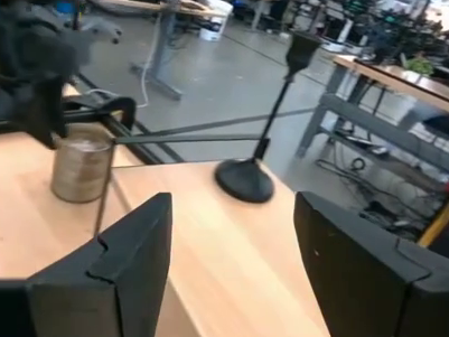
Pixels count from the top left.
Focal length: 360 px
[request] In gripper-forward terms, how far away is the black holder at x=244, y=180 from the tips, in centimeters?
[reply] 25.2 centimeters
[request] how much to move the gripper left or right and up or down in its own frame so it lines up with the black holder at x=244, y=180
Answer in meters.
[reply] right by 0.040 meters, then down by 0.117 meters
